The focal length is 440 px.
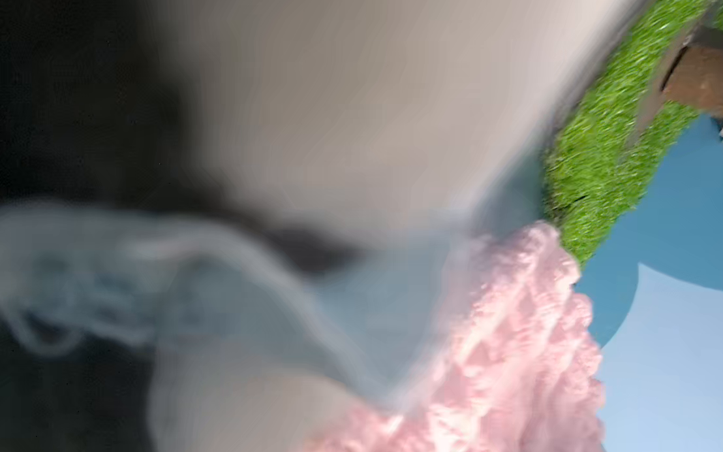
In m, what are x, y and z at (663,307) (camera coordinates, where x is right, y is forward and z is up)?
(0.433, 0.684, -0.110)

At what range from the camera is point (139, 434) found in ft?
0.274

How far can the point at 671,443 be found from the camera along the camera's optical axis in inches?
25.98

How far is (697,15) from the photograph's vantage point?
324mm

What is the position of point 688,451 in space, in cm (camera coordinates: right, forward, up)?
(44.6, 65.3, -29.1)

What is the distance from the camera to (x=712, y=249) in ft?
2.213

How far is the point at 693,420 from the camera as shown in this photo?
2.152 feet

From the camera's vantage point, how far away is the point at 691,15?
0.308m

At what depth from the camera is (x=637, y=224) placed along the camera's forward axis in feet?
2.315

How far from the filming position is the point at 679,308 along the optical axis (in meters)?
0.679

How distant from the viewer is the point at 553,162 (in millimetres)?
278

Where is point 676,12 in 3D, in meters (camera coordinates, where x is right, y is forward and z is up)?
(0.183, 0.279, 0.118)
